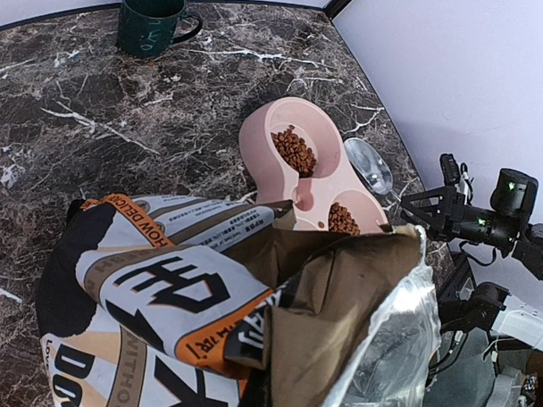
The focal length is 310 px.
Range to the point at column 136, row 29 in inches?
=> Approximately 12.9 inches.
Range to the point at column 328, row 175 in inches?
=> Approximately 16.8 inches.
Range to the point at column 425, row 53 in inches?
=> Approximately 23.1 inches.
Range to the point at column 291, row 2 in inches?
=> Approximately 24.5 inches.
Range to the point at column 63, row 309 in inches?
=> Approximately 4.7 inches.
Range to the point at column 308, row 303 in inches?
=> Approximately 3.6 inches.
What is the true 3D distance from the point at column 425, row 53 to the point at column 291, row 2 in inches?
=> That's roughly 13.3 inches.
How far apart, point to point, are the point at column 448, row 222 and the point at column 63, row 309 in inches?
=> My estimate is 18.5 inches.
